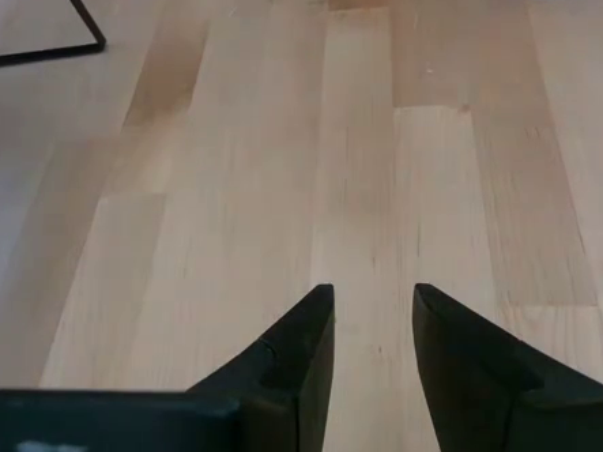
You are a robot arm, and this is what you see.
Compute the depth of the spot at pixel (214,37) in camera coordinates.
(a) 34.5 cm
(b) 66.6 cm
a
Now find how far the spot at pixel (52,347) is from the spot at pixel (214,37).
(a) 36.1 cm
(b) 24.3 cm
b
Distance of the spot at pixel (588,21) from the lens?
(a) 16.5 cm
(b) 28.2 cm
b
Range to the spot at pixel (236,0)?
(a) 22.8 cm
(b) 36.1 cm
b
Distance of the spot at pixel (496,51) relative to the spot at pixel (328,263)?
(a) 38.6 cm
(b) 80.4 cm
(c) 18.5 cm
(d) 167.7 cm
c
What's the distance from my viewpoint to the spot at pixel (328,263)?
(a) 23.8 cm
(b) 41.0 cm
a
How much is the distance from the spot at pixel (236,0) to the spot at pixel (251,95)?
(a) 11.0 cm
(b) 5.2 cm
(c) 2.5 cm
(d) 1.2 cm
a
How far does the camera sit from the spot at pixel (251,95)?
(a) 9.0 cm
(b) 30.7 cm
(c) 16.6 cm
b
